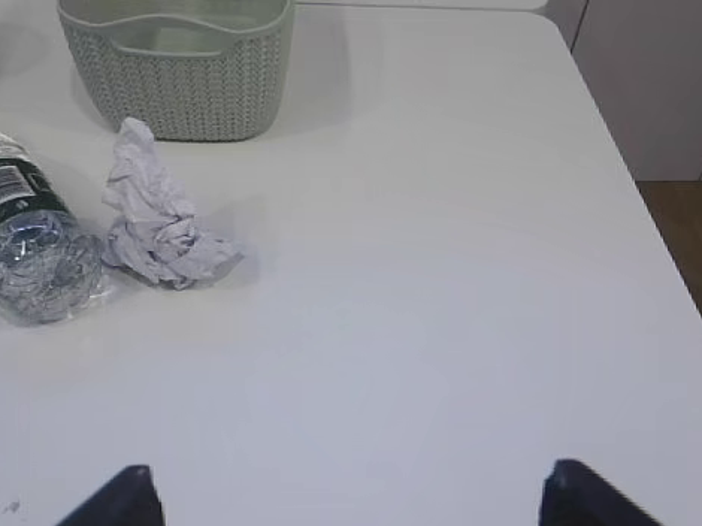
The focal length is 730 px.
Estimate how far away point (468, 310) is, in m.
0.448
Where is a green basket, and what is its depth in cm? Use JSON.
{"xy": [176, 63], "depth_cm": 46.8}
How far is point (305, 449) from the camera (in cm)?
37.7
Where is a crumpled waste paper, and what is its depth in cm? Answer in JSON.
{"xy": [160, 214], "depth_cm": 40.1}
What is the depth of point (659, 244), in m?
0.499
